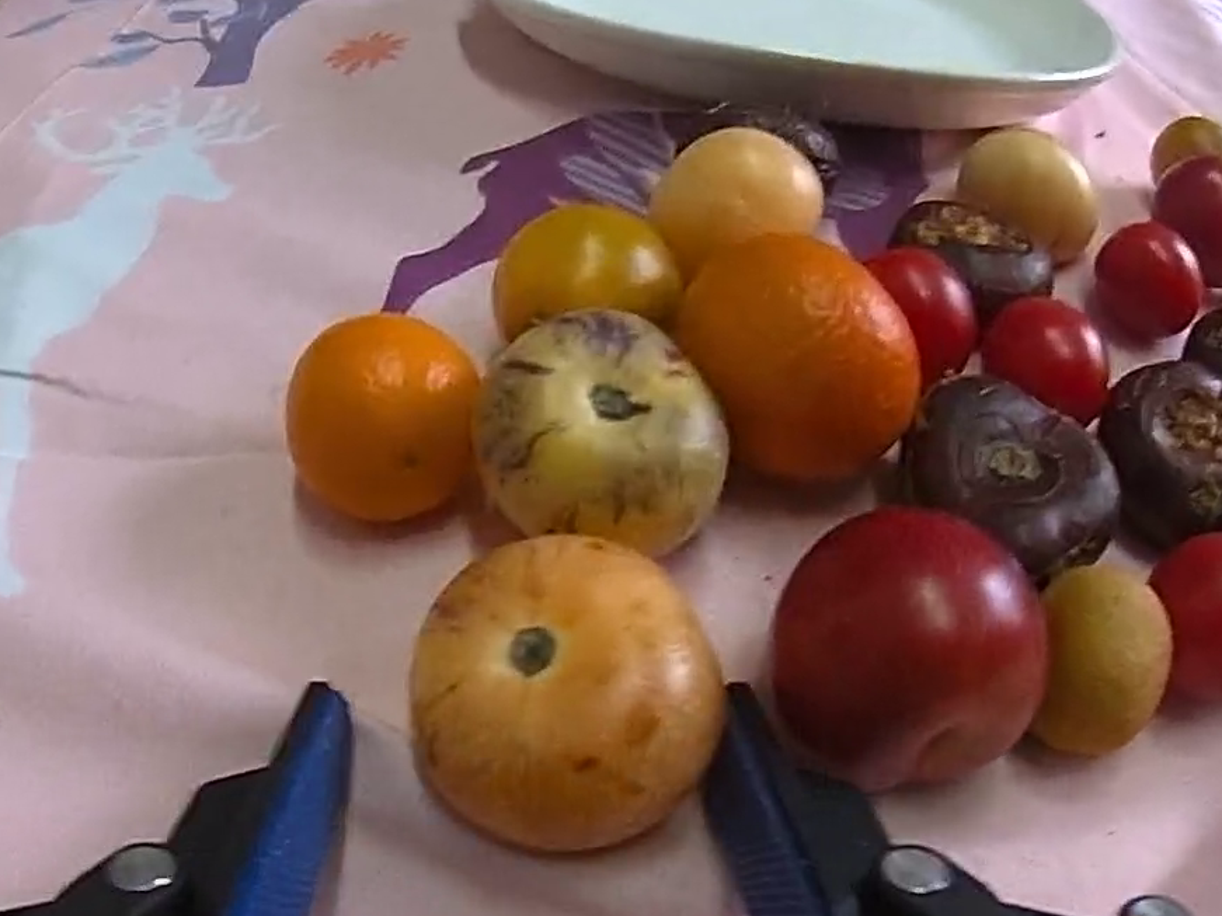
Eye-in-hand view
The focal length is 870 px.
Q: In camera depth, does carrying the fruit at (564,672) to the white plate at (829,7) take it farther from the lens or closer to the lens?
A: farther
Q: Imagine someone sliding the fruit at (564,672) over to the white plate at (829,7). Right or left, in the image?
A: right
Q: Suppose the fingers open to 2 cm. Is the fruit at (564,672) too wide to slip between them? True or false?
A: true
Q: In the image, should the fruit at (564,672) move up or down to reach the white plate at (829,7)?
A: up
